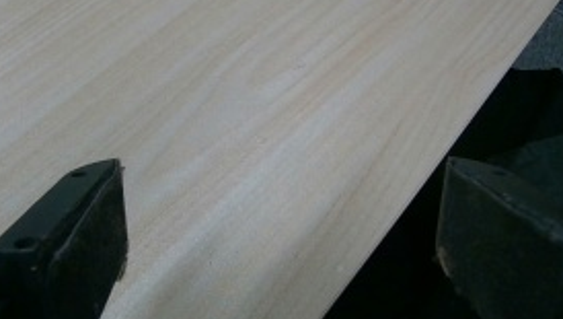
Give me the range from the camera to the spot at (x=348, y=233).
A: 13.6 cm B: 27.6 cm
A
What is the distance between the camera and the spot at (x=420, y=97)?
A: 23.9 cm B: 16.2 cm
B
Estimate the distance from the camera to the spot at (x=276, y=159).
A: 14.5 cm B: 60.0 cm C: 122.1 cm D: 29.5 cm
A
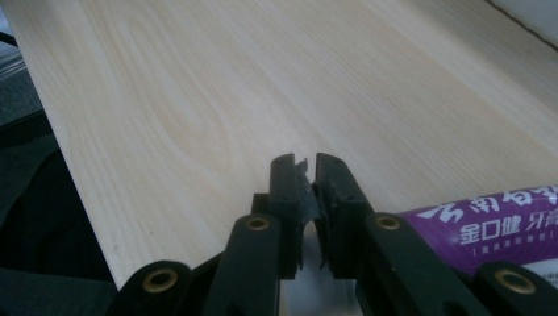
Give me the range from the camera to the spot at (x=340, y=129).
A: 7.0 cm B: 29.2 cm C: 14.3 cm
C
What is the distance between the camera and the spot at (x=290, y=124)?
A: 7.2 cm B: 29.3 cm C: 14.5 cm D: 59.2 cm
C
Estimate the distance from the camera to the spot at (x=269, y=24).
A: 8.3 cm B: 17.4 cm C: 4.0 cm
B
